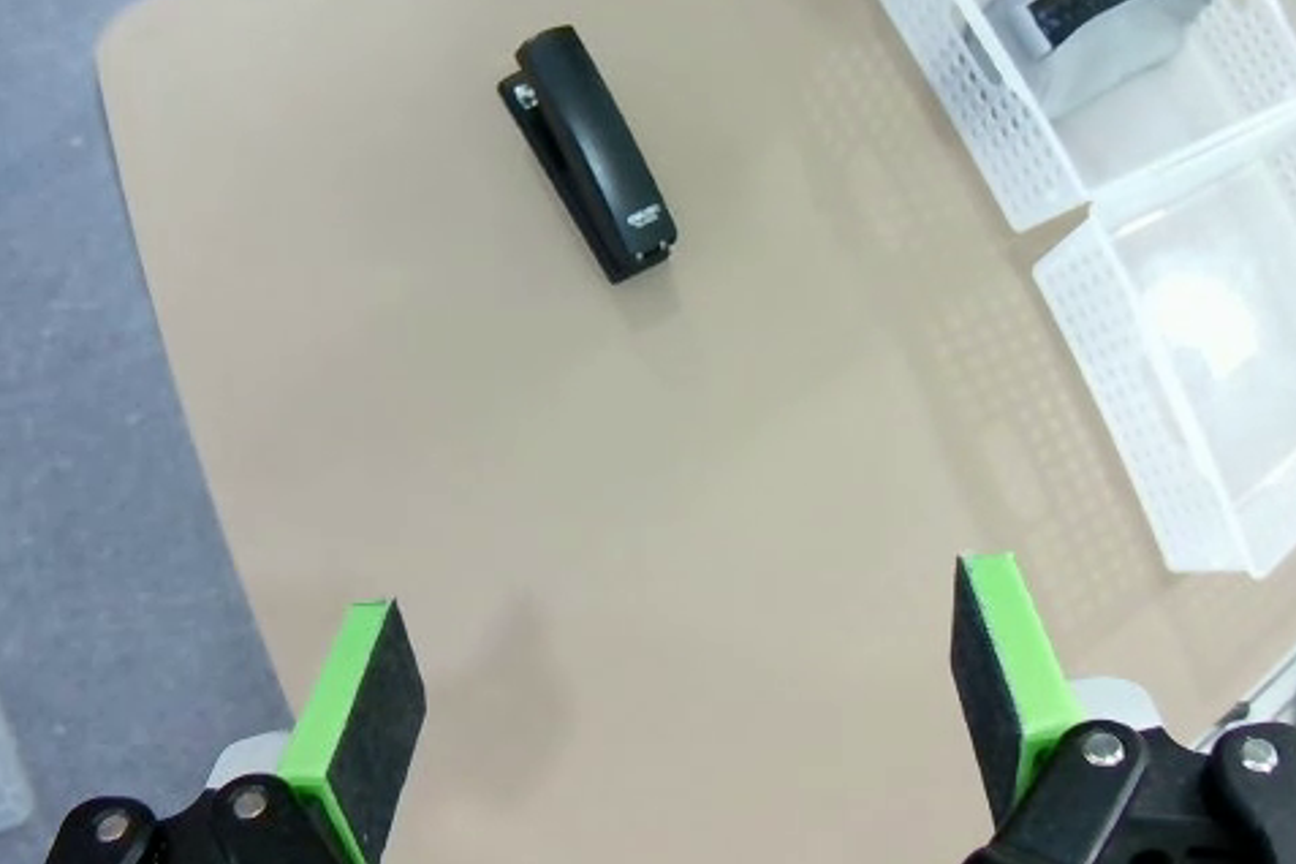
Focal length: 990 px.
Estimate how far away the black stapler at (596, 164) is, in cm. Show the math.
True size ~ 12.0 cm
Edge pixels: (524, 41), (656, 265)
Size in the image = sqrt((656 - 524)**2 + (265 - 41)**2) = 260 px
Distance = focal length * true size / size in the image = 990 * 12.0 / 260 = 45.7 cm
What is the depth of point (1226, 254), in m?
0.55
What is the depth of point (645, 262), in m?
0.45
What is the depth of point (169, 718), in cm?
117.3
